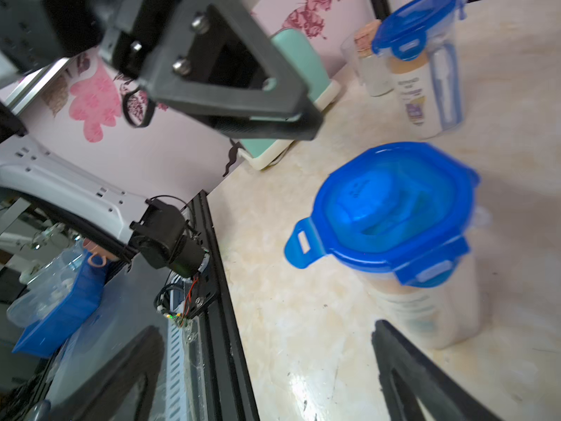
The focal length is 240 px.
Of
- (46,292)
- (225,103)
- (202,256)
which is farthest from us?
(46,292)

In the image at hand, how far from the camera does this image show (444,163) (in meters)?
0.14

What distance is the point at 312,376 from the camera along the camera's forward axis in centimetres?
24.8

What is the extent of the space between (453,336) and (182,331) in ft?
1.21

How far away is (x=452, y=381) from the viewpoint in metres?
0.07

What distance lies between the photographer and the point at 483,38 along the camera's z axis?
416 millimetres

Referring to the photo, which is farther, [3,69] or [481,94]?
[481,94]

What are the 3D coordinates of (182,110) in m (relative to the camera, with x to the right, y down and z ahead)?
(-0.056, -0.052, 0.128)

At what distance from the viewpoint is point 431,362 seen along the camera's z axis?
3.15 inches

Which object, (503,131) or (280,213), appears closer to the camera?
(503,131)

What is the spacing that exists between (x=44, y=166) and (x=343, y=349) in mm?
444

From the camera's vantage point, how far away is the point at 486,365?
0.617ft

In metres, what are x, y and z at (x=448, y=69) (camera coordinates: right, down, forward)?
(0.194, -0.152, 0.280)

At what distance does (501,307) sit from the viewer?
7.97 inches

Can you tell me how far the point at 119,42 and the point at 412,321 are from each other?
0.24 metres

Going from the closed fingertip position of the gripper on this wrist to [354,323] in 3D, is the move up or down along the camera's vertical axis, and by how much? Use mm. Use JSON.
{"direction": "down", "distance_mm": 62}

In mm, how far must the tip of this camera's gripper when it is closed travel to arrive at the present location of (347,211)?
86

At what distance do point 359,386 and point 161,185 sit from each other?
67.2 cm

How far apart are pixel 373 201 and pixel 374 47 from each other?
0.25 meters

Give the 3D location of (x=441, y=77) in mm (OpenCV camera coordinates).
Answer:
(189, -147, 285)

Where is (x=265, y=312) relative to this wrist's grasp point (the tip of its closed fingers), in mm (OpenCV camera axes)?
(-17, 82, 231)

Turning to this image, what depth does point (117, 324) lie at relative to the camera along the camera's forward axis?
53.3 cm

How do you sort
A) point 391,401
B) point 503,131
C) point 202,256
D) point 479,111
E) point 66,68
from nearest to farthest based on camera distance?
point 391,401, point 503,131, point 479,111, point 202,256, point 66,68

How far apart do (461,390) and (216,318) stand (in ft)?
1.15

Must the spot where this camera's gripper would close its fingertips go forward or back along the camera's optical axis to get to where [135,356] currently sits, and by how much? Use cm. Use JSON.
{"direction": "back", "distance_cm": 2.1}

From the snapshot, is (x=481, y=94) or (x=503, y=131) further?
(x=481, y=94)

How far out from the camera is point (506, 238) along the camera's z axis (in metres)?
0.23
